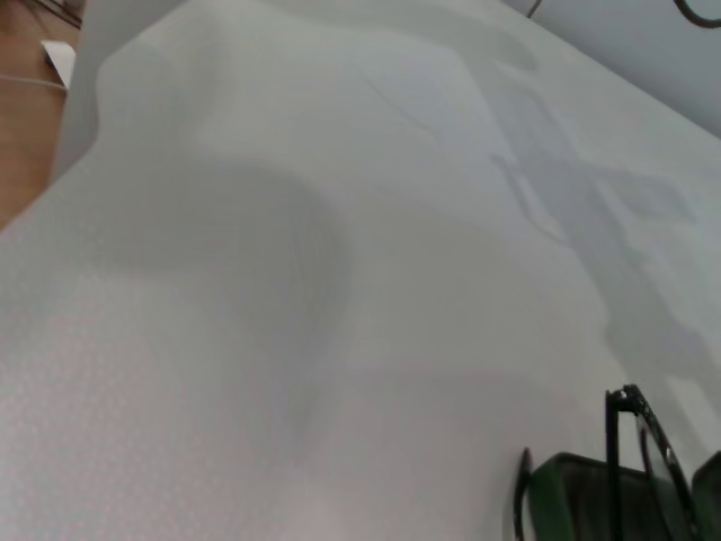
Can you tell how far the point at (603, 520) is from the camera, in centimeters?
In this image, the depth of the point at (603, 520) is roughly 23.2 cm.
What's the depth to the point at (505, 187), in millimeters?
The depth of the point at (505, 187) is 377 mm.
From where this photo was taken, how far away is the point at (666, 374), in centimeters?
The z-distance from the camera to the point at (666, 374) is 32.8 cm.
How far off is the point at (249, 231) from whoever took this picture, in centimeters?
The point at (249, 231) appears at a camera distance of 26.4 cm.
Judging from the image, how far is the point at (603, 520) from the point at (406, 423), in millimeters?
From the point at (603, 520) to the point at (406, 423) it is 73 mm.
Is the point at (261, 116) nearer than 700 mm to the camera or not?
Yes
